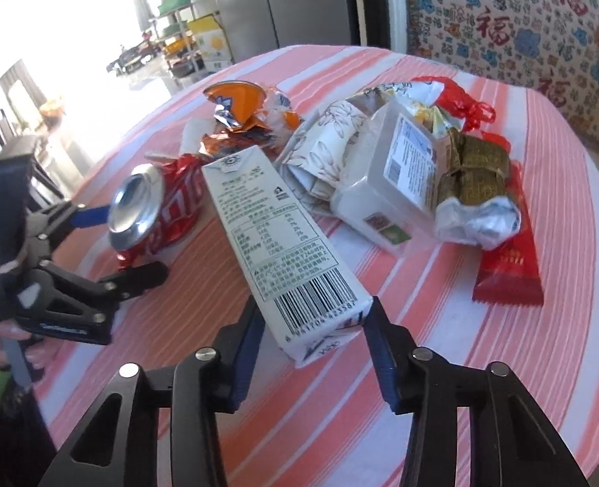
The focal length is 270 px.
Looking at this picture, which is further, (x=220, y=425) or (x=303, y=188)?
(x=303, y=188)

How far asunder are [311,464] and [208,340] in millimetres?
92

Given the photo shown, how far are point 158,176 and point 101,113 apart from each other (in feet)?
14.112

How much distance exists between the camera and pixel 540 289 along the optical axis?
97mm

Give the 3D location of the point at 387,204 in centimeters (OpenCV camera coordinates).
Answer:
(4.3, -1.9, 12.5)

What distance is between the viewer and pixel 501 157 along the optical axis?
0.127 meters

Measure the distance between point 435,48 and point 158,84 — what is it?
11.710ft

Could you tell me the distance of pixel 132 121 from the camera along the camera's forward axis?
234.7 cm

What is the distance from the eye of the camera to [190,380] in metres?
0.066

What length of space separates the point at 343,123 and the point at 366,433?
18.8 cm

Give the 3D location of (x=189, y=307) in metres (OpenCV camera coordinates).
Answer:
(-0.072, 0.042, 0.162)

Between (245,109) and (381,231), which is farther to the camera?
(245,109)

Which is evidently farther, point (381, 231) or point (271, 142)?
point (271, 142)

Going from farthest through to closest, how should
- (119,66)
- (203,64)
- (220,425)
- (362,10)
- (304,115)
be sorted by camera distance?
1. (119,66)
2. (203,64)
3. (362,10)
4. (304,115)
5. (220,425)

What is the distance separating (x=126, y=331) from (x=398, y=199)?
0.198 m

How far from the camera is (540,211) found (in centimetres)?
14.3

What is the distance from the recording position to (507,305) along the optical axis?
0.395 ft

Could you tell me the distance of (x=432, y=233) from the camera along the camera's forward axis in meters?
0.131

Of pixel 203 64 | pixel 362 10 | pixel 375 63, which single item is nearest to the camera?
pixel 375 63

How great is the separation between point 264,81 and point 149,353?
13.88 inches

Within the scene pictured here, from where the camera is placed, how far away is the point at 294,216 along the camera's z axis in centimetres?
11.9

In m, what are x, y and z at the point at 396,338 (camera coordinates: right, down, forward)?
(0.034, 0.033, 0.086)

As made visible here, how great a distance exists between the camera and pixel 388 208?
0.126 metres
